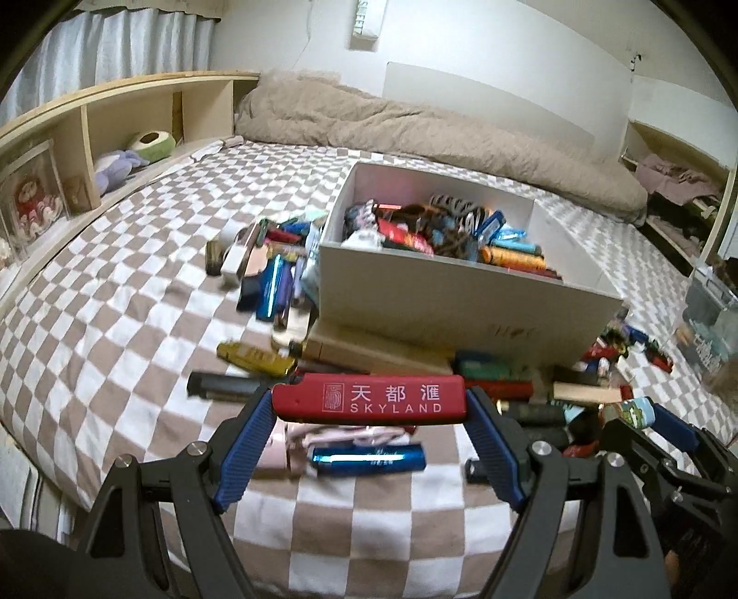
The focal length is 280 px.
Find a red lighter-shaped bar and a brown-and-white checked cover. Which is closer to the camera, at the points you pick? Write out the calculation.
Red lighter-shaped bar: at (367, 400), depth ~ 10.5 cm
Brown-and-white checked cover: at (398, 539), depth ~ 14.4 cm
Compare the depths: 10.5 < 14.4
Answer: red lighter-shaped bar
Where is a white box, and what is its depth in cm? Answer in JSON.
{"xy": [447, 304], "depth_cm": 22.1}
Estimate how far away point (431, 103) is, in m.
1.007
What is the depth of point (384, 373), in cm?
22.5
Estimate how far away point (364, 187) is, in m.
0.401
